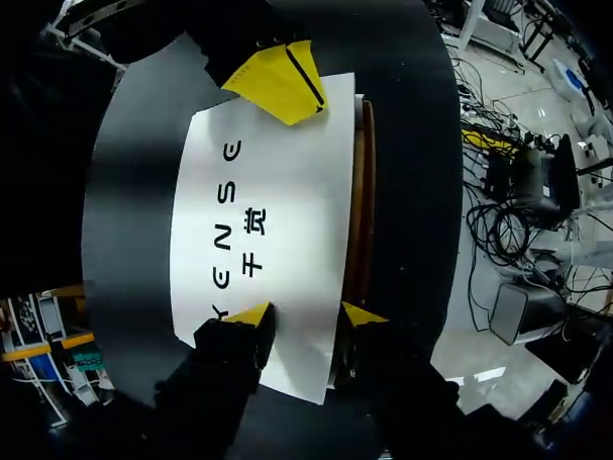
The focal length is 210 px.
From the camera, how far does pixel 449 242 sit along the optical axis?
0.135 m

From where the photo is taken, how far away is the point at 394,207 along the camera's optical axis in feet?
0.477

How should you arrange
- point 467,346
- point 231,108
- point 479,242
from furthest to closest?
1. point 467,346
2. point 479,242
3. point 231,108

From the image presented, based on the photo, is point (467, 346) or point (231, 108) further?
point (467, 346)

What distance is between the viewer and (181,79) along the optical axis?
206mm

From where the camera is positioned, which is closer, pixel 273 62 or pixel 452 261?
pixel 273 62

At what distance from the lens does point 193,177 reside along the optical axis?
13.2cm

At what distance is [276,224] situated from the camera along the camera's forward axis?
0.105 m

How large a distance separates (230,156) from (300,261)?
0.076m

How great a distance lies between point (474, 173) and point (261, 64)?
96.2cm

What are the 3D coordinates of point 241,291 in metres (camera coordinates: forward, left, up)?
(0.112, 0.036, -0.035)

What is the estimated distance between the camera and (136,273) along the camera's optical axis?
216mm

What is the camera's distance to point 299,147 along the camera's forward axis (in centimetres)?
10.2

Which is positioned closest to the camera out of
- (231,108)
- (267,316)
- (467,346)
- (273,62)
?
(273,62)

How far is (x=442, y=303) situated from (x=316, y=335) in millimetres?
109

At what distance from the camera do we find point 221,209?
119mm

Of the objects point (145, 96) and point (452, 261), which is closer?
point (452, 261)

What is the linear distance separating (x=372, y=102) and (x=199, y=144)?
14.0 cm

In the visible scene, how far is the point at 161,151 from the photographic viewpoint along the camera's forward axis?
20.6 centimetres

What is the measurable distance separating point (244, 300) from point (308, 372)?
5.3cm

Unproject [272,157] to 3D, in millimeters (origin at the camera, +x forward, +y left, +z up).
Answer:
(108, 18, 39)

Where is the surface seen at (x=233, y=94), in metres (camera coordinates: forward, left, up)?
(0.180, 0.076, 0.140)

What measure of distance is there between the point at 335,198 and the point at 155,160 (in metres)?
0.244
